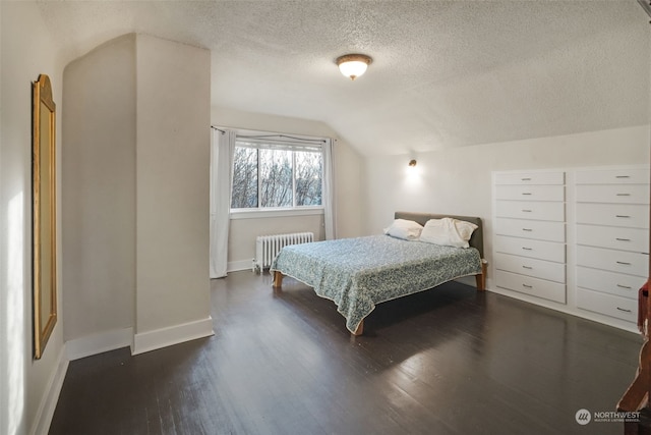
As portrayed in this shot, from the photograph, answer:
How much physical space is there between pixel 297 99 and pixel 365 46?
1.74 m

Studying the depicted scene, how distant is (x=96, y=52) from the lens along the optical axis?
8.21 feet

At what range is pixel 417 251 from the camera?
3820 mm

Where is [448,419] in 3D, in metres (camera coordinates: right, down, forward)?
(0.68, 1.11, 1.82)

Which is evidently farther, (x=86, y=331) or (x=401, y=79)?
(x=401, y=79)

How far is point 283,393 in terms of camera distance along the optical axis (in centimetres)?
205

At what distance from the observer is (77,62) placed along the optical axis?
246 centimetres

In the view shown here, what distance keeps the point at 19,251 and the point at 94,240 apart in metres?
1.23

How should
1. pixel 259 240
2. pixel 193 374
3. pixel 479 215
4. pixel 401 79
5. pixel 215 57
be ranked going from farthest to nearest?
1. pixel 259 240
2. pixel 479 215
3. pixel 401 79
4. pixel 215 57
5. pixel 193 374

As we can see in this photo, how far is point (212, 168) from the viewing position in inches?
183

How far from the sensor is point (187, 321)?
2781mm

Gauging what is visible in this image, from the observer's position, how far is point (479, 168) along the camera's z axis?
13.9 feet

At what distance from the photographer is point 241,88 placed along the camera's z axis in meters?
3.85

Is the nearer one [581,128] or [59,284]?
[59,284]

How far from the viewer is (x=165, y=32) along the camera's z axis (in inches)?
98.3

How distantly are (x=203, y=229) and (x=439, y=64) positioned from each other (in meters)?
2.60

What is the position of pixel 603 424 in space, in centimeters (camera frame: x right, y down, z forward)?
(150, 111, 177)

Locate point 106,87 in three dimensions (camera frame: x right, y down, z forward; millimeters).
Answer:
(-1691, -1004, 2543)

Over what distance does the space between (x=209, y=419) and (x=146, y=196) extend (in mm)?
1671

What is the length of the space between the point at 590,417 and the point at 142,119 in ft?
11.5

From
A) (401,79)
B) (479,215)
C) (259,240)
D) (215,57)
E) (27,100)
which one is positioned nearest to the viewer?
(27,100)

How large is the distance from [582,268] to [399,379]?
2.40 meters
